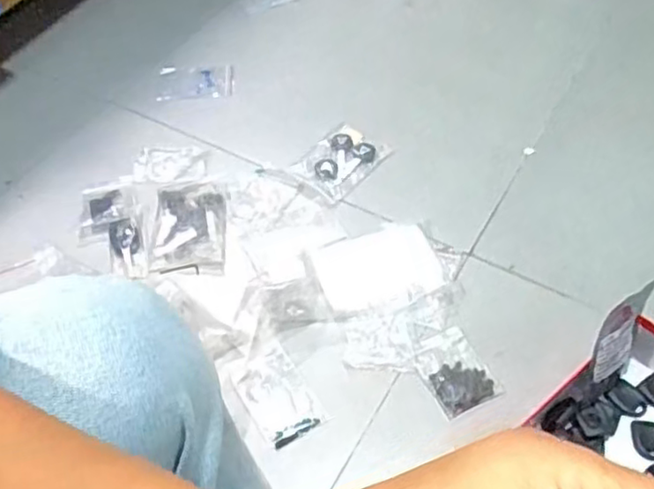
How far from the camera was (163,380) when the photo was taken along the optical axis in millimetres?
247

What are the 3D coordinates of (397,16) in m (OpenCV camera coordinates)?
(0.123, -0.401, 1.173)

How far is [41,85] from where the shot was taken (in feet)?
3.41

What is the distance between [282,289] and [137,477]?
0.58 m

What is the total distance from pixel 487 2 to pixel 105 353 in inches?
42.42

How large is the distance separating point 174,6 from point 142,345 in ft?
3.30

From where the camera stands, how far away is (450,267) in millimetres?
812

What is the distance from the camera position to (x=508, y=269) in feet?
2.68

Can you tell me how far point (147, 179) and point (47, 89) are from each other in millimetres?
273

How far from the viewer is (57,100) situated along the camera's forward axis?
3.379ft

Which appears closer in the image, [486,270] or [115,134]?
[486,270]

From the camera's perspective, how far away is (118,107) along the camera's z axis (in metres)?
1.02

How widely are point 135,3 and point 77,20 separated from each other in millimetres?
101

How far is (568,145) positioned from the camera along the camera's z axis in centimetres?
93.6

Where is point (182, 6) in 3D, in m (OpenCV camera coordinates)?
(-0.244, -0.401, 1.122)

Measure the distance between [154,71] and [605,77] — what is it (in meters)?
0.72

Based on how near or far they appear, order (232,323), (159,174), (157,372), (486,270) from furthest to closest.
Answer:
(159,174), (486,270), (232,323), (157,372)

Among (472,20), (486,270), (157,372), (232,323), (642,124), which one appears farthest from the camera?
(472,20)

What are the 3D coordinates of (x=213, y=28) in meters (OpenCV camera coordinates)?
(-0.188, -0.359, 1.107)

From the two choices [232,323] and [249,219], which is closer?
[232,323]

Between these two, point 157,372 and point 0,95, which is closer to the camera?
point 157,372

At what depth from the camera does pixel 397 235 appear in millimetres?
823

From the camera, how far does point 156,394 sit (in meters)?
0.24
